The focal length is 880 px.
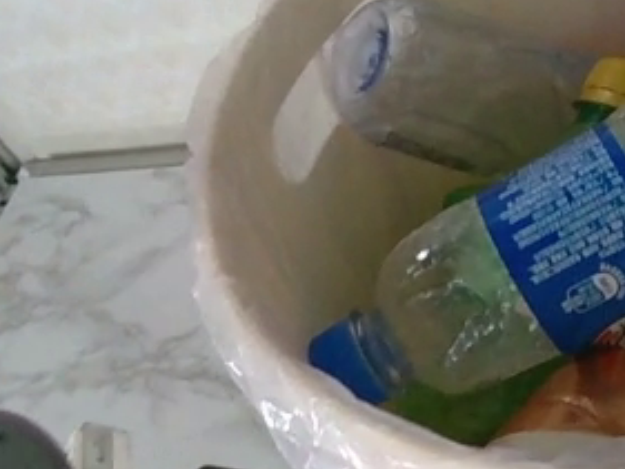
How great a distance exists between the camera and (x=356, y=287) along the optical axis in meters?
0.347

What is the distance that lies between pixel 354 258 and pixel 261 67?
86 millimetres

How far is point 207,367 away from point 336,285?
1.025ft

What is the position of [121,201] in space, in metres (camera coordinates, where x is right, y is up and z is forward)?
(-0.172, 0.029, 0.796)

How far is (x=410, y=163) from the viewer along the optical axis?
1.199ft

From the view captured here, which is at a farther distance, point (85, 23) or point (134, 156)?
point (134, 156)

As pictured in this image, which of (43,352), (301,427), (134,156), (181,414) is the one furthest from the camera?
(134,156)

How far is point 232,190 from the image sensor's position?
0.912ft

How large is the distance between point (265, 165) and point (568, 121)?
12.2cm

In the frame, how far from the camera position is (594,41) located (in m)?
0.376

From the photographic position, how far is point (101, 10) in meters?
0.723

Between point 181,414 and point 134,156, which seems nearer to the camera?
point 181,414

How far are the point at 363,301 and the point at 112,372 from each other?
366 mm

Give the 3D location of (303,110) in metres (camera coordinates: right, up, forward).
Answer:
(-0.003, 0.044, 0.325)

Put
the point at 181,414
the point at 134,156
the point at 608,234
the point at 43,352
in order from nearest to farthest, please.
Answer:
the point at 608,234, the point at 181,414, the point at 43,352, the point at 134,156

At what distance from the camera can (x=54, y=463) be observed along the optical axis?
28.5 centimetres

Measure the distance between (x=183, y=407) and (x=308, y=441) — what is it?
42.7 centimetres

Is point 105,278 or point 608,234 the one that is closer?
point 608,234

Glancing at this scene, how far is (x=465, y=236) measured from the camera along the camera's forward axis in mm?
255

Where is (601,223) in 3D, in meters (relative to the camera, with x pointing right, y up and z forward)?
(0.076, 0.003, 0.235)

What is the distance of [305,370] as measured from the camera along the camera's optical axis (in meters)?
0.206

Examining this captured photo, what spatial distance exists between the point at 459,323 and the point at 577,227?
0.146 feet

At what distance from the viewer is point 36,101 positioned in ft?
2.791
